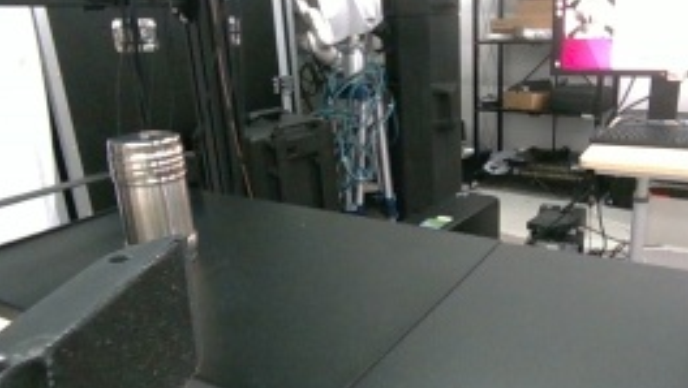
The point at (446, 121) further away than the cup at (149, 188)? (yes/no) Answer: Yes.
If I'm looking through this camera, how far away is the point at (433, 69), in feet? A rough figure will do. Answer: About 8 feet.
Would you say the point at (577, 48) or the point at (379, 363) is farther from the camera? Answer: The point at (577, 48).
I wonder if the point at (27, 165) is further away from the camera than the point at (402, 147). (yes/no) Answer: No.
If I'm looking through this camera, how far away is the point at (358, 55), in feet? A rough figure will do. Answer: About 8 feet.
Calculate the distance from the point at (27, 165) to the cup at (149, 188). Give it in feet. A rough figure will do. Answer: About 5 feet.
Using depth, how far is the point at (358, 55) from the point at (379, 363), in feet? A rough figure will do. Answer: About 8 feet.
